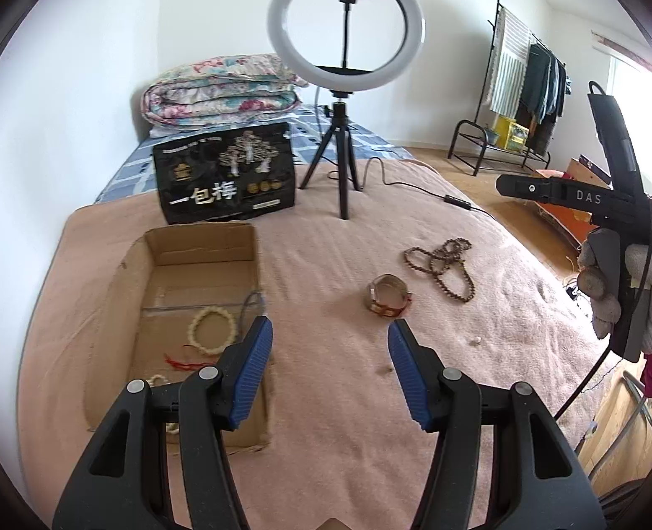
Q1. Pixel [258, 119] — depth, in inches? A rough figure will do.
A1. 39 in

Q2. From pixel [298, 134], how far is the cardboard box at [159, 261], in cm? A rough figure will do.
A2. 73 cm

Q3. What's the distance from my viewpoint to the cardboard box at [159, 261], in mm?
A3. 311 mm

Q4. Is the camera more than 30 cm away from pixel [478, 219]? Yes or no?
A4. yes

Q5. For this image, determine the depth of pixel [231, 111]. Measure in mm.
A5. 907 mm

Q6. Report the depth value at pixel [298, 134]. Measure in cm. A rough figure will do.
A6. 86 cm

